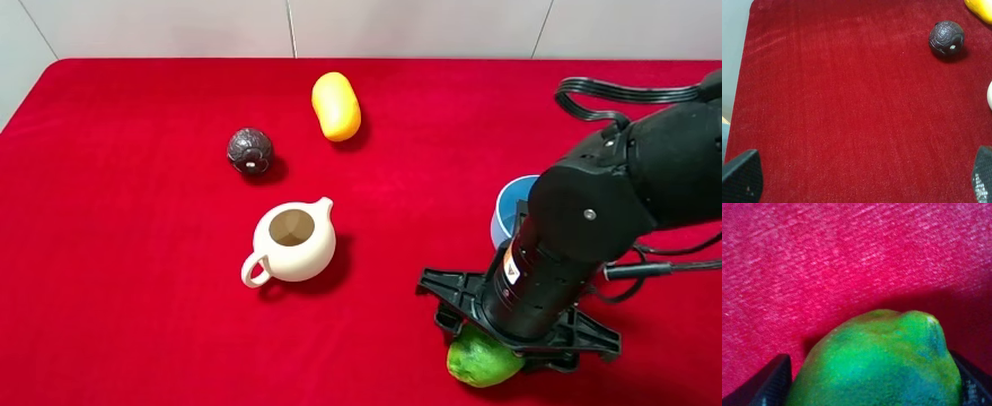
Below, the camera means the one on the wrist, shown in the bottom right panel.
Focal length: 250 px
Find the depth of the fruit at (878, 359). 81 mm
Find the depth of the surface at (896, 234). 108 mm
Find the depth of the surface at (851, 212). 104 mm
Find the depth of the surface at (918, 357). 84 mm
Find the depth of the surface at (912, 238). 108 mm
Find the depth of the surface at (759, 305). 123 mm
